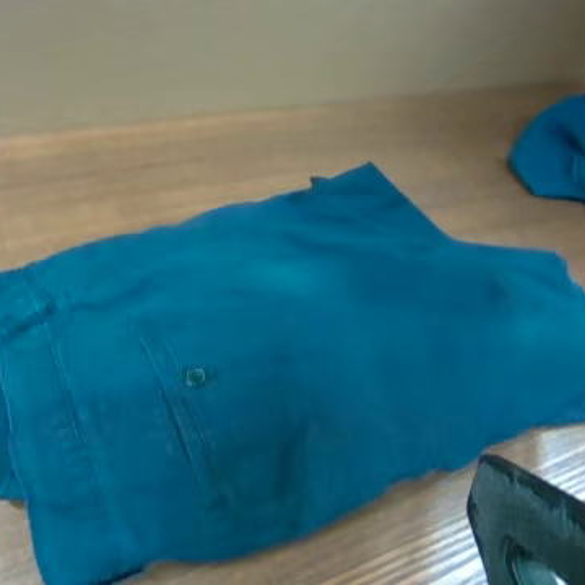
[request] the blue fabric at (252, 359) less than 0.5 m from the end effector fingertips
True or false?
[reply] true
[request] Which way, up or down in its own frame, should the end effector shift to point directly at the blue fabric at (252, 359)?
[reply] down
